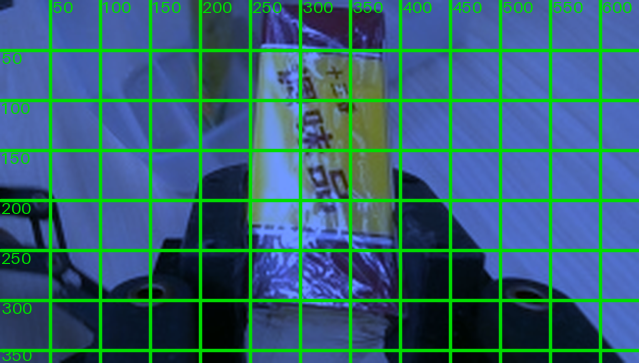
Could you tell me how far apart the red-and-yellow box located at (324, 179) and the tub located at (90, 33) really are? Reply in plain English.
Best guess: 301 millimeters.
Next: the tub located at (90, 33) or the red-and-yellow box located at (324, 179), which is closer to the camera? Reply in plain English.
Pretty sure it's the red-and-yellow box.
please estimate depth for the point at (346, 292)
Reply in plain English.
About 77 millimeters.
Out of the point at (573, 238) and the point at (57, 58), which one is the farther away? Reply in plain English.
Looks like the point at (57, 58).
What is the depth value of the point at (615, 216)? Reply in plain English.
277 millimeters from the camera.
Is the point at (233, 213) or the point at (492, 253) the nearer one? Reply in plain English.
The point at (233, 213) is in front.
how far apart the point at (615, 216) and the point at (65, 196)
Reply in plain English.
Approximately 305 millimeters.
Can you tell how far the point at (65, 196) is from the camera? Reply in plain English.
I'd estimate 322 millimeters.
